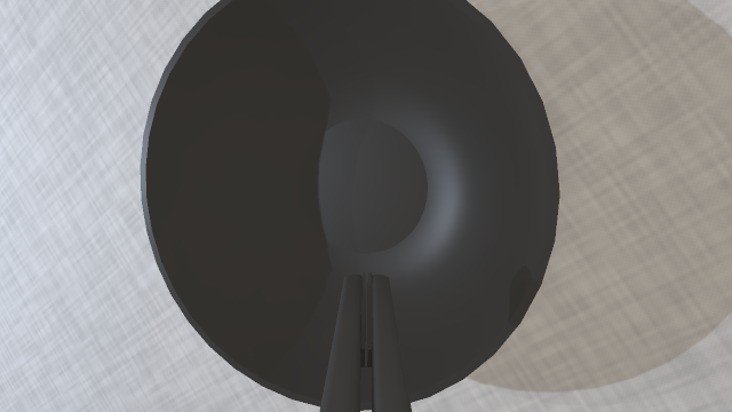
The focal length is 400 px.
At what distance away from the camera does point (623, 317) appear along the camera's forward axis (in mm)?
167

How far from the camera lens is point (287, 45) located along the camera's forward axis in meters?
0.170

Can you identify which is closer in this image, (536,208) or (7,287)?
(536,208)

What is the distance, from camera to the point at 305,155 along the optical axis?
20.0 cm

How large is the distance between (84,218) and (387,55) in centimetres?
22.5

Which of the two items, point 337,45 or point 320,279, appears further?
point 320,279

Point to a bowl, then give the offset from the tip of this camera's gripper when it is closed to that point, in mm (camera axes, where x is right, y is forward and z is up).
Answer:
(349, 183), offset (-8, 76, 33)

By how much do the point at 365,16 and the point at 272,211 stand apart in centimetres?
10.2

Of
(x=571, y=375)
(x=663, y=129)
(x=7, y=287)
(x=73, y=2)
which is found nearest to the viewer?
(x=663, y=129)

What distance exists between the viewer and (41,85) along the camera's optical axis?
258mm

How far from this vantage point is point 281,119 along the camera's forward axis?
0.194m

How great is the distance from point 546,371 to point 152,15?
10.78 inches

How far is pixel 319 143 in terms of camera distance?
197 mm

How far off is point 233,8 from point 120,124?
0.451ft

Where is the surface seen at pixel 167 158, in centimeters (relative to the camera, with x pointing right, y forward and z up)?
(-8.6, 17.4, 2.1)

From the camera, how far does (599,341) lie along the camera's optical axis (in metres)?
0.171

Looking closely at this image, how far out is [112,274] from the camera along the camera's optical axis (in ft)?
0.845

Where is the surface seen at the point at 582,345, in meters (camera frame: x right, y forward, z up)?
(0.094, 0.173, -0.060)
